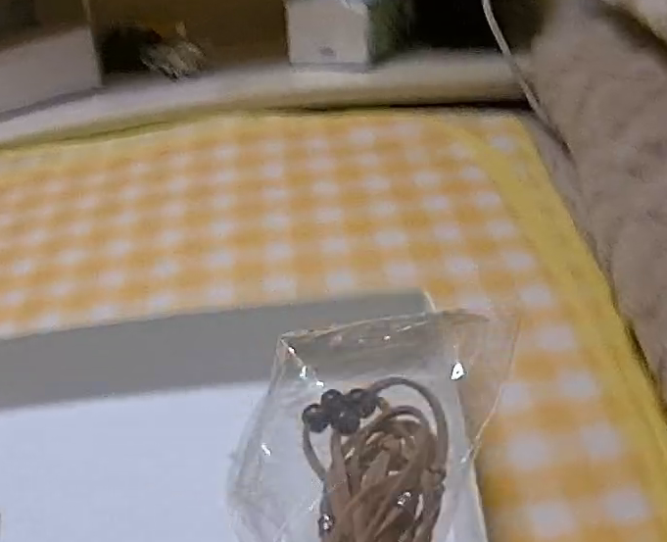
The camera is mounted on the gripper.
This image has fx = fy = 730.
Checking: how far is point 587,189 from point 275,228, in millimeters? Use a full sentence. Between point 587,189 and point 275,228, the distance is 219 millimetres.
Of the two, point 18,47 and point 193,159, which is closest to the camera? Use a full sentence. Between point 18,47 and point 193,159, the one that comes first in depth is point 193,159.
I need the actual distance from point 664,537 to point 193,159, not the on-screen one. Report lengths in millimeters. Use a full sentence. The distance of point 664,537 from point 193,159 is about 480 millimetres.
